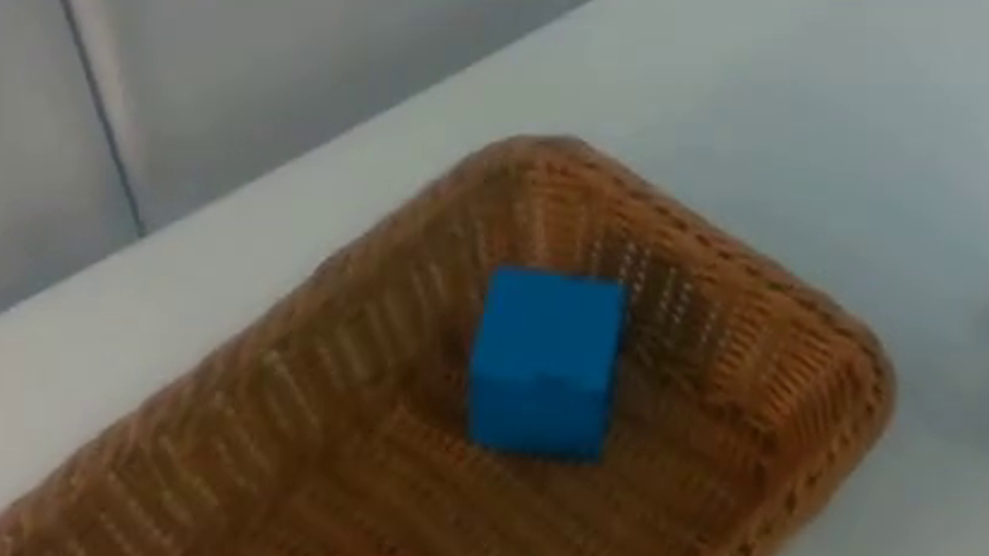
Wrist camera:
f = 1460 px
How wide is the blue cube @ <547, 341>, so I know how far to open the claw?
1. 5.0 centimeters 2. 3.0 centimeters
1
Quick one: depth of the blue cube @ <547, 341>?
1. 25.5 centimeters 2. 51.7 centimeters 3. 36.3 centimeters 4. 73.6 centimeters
2
